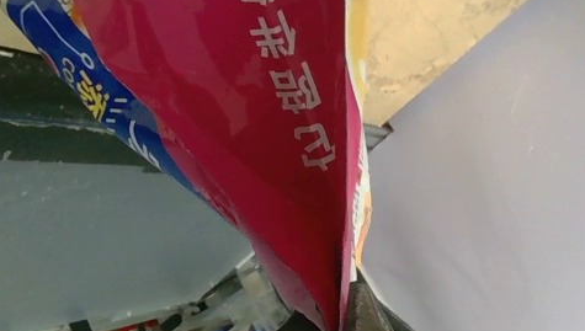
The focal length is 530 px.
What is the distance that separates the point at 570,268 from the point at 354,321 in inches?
27.72

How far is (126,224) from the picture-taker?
687mm

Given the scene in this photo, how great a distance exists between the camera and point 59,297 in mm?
767

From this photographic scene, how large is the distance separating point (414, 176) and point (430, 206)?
54 millimetres

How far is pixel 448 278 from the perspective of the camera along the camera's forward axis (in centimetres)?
79.1

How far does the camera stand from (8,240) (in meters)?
0.58

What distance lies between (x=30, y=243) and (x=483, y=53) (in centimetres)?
64.1

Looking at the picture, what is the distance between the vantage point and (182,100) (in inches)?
5.86

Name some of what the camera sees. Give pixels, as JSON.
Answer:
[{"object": "bag", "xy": [260, 81]}]

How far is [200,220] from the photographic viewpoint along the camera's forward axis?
0.79 meters

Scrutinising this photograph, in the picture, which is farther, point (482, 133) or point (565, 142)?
point (482, 133)

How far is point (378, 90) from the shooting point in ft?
2.41

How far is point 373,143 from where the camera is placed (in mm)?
866

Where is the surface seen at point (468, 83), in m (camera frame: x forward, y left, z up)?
(0.785, -0.269, 0.126)

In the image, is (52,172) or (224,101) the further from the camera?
(52,172)

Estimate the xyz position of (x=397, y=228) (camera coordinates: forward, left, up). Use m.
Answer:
(0.846, -0.172, -0.103)

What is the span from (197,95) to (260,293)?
1.01m
